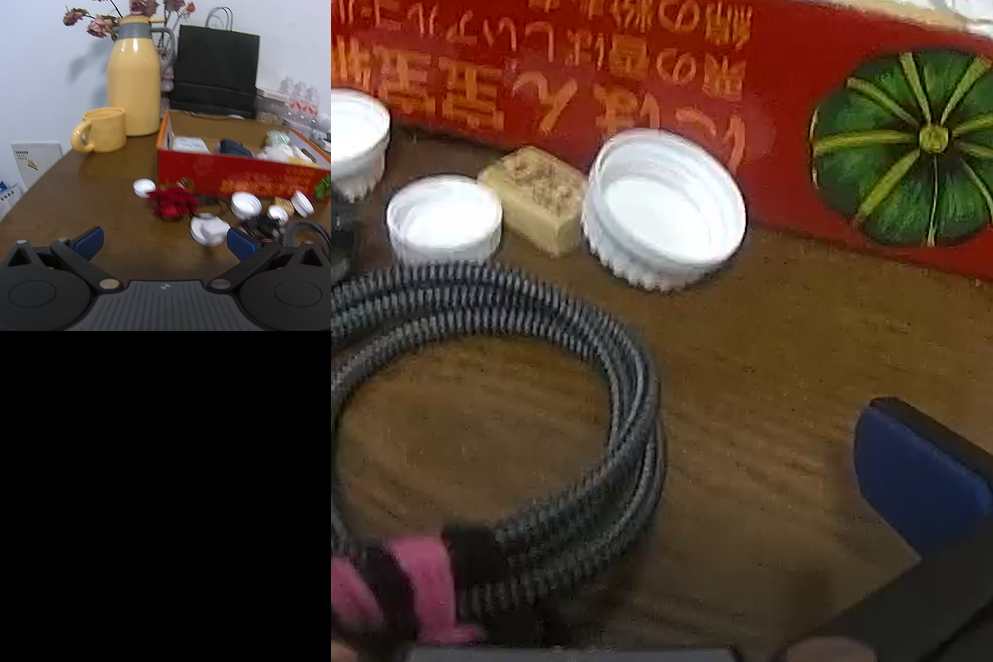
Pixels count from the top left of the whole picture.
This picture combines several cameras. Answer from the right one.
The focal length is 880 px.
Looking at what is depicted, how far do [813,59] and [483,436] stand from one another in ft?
0.381

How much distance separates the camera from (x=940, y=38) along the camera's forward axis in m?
0.191

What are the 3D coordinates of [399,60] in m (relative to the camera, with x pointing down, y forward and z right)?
(-0.077, 0.237, -0.075)

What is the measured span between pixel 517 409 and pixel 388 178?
0.307 feet

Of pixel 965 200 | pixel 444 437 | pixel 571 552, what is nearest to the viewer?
pixel 571 552

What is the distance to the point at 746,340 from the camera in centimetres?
21.3

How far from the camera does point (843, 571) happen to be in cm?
16.9

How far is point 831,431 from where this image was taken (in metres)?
0.195

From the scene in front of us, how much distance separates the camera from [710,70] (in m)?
0.213

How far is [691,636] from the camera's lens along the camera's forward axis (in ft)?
0.515

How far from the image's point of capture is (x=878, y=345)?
0.216 metres

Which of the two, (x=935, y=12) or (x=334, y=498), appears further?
(x=935, y=12)

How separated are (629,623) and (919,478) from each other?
65 mm

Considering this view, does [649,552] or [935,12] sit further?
[935,12]

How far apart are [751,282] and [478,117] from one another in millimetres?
91

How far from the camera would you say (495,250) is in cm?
22.5

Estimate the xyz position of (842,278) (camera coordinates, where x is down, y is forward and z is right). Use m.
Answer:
(-0.013, 0.232, 0.048)
